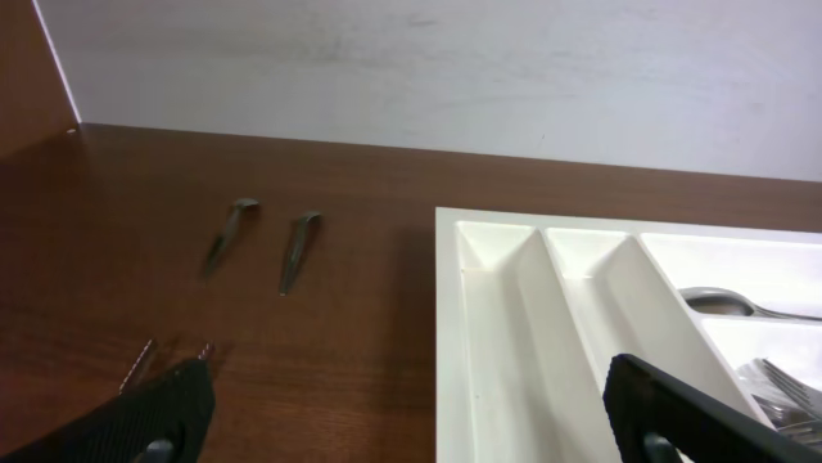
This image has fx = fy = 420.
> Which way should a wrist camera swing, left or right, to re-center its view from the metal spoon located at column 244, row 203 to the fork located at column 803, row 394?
Right
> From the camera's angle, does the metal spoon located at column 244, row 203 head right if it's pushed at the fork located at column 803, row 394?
Yes
